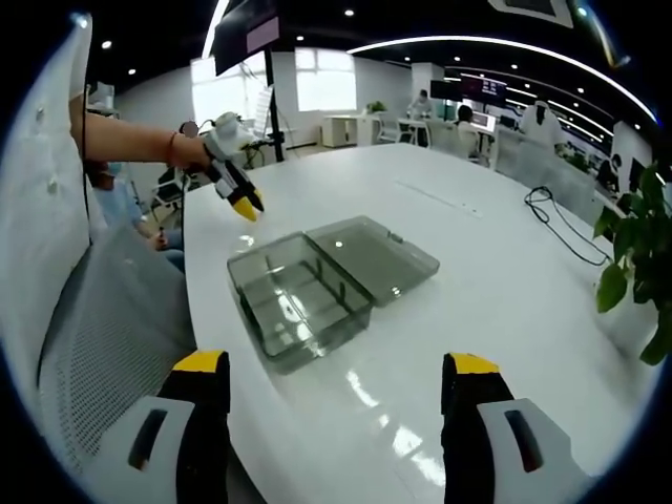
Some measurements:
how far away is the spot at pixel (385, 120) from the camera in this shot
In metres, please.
approx. 3.105 metres

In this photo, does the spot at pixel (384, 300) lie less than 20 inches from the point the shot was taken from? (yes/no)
yes

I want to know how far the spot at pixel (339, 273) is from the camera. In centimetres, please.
approx. 25.7 centimetres

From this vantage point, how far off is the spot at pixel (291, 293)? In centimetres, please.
approx. 28.0 centimetres

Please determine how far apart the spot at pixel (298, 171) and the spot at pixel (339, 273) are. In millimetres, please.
approx. 568 millimetres

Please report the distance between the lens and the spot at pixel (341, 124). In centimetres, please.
approx. 424.4 centimetres

